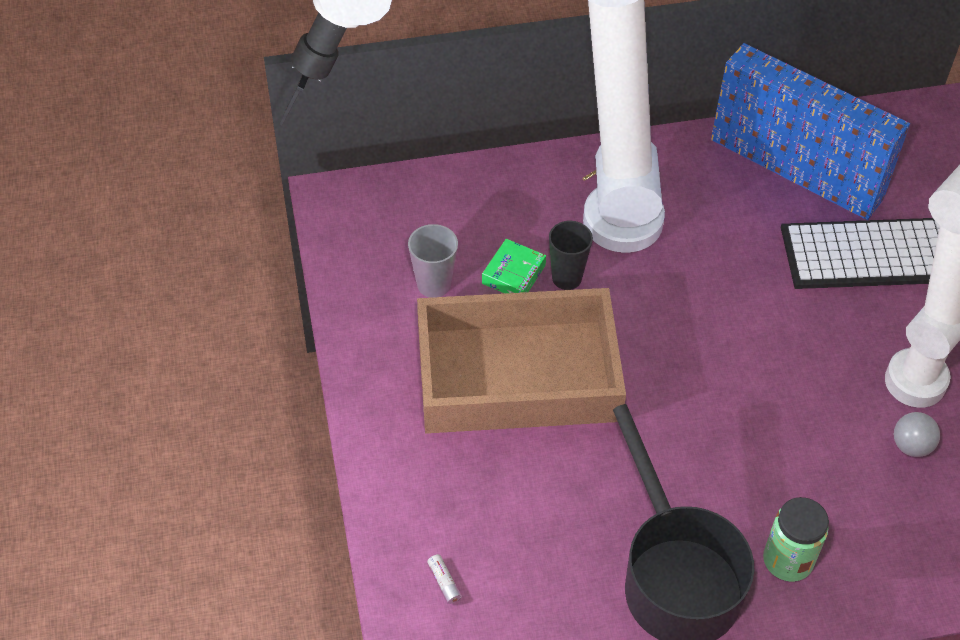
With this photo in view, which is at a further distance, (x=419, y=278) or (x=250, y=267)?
(x=250, y=267)

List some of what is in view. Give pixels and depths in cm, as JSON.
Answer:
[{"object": "keyboard", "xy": [860, 252], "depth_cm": 244.2}, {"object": "cup", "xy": [569, 253], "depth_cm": 232.2}]

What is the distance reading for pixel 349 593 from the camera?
2849 millimetres

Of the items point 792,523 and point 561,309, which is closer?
point 792,523

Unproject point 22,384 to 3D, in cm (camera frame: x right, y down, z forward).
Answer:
(-96.2, 13.6, 312.3)

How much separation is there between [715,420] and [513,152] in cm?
62.5

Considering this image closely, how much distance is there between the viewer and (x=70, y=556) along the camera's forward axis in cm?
288.9

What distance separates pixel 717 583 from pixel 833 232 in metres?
0.683

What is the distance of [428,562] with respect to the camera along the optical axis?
2.106m

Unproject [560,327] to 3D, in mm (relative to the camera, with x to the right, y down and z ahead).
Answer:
(128, 12, 2363)

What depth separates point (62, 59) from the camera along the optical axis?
12.114 ft

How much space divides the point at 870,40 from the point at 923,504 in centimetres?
96.4

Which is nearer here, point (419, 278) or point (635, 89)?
point (635, 89)

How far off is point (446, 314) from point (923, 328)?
716mm

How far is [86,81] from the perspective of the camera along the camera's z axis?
3.648m

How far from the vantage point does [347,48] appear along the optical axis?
2519 mm

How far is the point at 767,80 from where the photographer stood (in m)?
2.432

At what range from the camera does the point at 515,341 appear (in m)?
2.346
